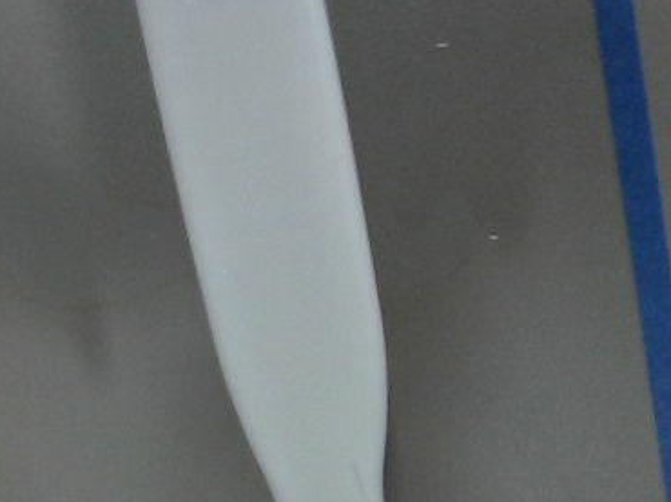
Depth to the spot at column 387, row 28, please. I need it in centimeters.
Around 22.6cm
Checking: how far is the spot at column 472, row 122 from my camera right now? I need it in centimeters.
Around 23.1cm
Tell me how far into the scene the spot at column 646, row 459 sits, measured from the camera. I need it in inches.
Around 9.8in
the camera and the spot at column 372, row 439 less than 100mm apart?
Nope
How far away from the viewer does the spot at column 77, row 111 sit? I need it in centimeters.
Around 22.5cm
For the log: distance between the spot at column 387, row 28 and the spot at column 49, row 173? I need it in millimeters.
Around 101mm
